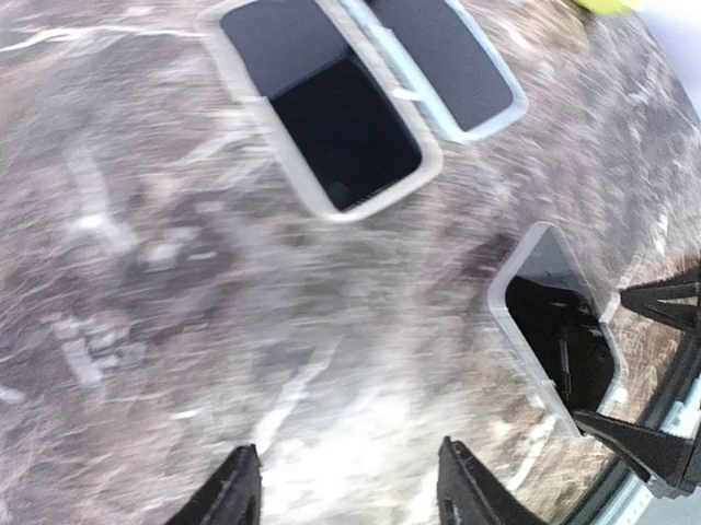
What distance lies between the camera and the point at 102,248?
0.167 meters

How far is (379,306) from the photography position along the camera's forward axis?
7.77 inches

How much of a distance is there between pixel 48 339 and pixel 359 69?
0.230 m

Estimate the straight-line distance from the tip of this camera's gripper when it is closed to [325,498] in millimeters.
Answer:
118

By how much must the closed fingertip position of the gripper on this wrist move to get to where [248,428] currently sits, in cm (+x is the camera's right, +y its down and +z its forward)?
(-5.0, 3.0, 8.4)

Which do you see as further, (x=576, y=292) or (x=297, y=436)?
(x=576, y=292)

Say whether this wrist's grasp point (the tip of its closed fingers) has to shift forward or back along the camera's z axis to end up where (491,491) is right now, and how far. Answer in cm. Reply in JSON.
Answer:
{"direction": "back", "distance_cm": 2.9}

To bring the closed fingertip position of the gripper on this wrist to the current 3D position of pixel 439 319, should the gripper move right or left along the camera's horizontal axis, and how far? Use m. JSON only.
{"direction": "right", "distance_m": 0.053}

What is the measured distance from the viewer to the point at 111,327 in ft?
0.540

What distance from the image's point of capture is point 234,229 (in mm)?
184

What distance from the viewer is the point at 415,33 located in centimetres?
20.7

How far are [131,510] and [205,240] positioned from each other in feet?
0.521

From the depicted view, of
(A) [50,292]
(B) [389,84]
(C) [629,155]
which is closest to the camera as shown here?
(A) [50,292]

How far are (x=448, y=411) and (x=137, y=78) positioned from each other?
265 millimetres

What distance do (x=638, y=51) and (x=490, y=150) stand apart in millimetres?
320

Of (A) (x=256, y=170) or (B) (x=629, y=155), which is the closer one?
(A) (x=256, y=170)

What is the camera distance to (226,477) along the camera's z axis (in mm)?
72

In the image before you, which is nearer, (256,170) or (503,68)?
(256,170)

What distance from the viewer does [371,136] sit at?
0.195m

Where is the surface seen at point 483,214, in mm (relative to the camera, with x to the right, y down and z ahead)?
(87, -30, 217)

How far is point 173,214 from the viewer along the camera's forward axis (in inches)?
6.96

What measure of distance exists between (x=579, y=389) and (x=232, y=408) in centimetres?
22.2

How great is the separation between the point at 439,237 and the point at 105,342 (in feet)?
0.623

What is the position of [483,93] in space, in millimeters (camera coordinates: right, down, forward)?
(92, -110, 215)

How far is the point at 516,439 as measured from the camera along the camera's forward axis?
212 mm

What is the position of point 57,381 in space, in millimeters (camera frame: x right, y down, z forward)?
(-151, 62, 154)

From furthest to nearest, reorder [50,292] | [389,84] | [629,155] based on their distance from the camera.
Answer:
[629,155]
[389,84]
[50,292]
